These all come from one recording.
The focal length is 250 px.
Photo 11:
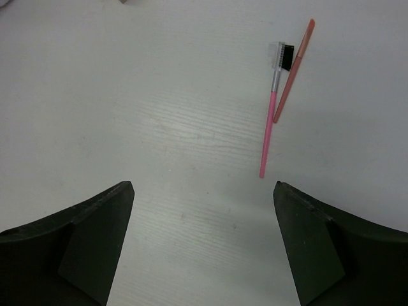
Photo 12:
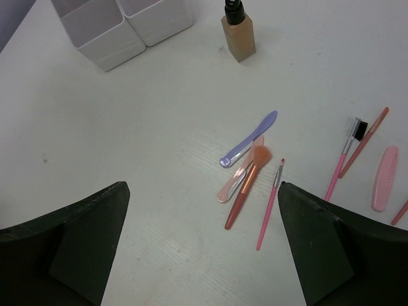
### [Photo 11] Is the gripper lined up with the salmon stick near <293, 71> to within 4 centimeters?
no

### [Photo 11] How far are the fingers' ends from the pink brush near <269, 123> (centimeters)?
12

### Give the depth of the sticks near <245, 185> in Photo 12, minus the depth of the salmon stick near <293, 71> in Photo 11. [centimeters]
8

